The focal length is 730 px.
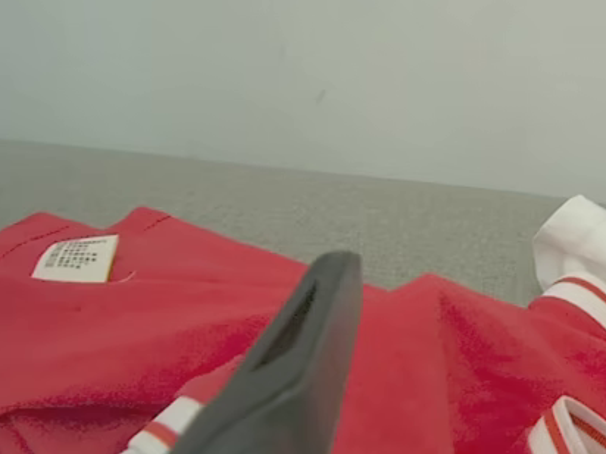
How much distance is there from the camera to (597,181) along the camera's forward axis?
61.8 cm

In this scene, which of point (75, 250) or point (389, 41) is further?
point (389, 41)

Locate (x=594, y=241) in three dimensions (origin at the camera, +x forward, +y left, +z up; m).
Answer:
(0.284, -0.120, -0.005)

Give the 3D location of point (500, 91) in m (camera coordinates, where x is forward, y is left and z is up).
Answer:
(0.616, -0.170, 0.122)

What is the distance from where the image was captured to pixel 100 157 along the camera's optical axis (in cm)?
52.2

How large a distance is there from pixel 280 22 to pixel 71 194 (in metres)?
0.27

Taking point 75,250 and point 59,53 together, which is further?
point 59,53

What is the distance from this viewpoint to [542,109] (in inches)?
24.01

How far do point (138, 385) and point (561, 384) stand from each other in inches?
5.38

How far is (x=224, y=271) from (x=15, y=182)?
0.20 m

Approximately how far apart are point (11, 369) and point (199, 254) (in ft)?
0.31

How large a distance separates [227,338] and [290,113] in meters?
0.45

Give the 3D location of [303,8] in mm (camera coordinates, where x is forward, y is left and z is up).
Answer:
(642, -3, 187)

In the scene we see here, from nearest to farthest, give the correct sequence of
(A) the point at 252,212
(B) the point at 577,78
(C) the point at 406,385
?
(C) the point at 406,385, (A) the point at 252,212, (B) the point at 577,78

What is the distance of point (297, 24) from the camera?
0.65 m

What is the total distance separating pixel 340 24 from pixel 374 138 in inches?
4.07

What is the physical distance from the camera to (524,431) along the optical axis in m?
0.21

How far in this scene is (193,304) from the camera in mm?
287

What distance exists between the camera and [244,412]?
85 mm

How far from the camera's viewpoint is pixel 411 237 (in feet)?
1.31

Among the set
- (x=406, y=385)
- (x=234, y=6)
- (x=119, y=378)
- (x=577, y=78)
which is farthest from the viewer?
(x=234, y=6)

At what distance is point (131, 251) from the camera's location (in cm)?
33.2
